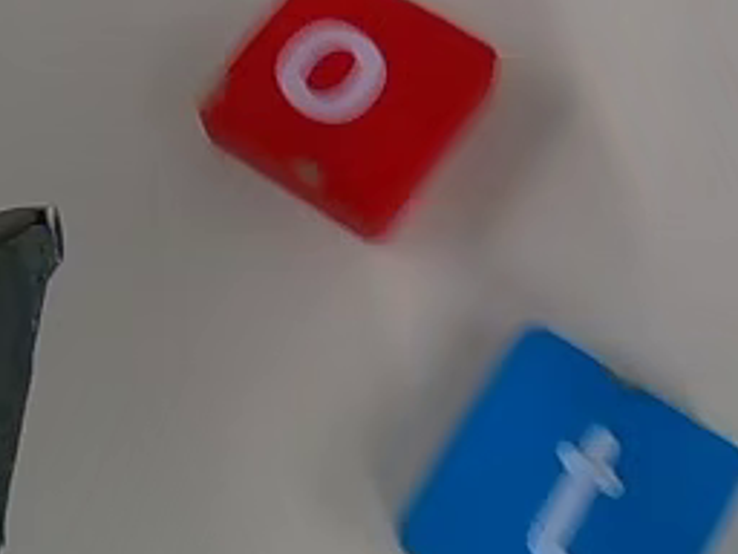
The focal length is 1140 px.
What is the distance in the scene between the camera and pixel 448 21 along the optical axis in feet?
0.587

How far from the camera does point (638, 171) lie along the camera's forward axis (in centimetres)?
17.0

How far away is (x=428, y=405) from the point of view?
15.8cm

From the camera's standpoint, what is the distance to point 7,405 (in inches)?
3.70

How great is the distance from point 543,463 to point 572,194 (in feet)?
0.146

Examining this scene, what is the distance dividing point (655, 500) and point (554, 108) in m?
0.063

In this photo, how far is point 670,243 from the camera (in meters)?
0.165

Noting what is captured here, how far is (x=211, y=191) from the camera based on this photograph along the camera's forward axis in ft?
0.561

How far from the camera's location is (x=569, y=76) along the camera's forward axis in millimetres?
176

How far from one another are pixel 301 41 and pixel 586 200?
4.8 cm

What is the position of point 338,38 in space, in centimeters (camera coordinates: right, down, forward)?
(-0.4, -3.5, 16.3)

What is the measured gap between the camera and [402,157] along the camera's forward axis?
0.157 meters

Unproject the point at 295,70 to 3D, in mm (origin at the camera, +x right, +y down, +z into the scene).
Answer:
(-11, -30, 161)

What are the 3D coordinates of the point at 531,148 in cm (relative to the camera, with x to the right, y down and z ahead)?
(2.5, -2.0, 17.2)

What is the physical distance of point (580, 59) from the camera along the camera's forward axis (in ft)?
0.579
